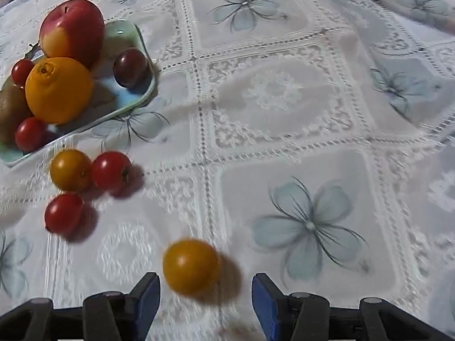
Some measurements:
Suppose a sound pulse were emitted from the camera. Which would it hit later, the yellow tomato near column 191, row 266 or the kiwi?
the kiwi
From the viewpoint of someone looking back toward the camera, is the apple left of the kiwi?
yes
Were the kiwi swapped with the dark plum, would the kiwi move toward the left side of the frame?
no
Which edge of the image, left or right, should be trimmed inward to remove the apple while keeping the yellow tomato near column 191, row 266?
left
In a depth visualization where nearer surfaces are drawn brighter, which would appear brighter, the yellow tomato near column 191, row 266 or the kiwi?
the yellow tomato
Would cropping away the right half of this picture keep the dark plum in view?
yes
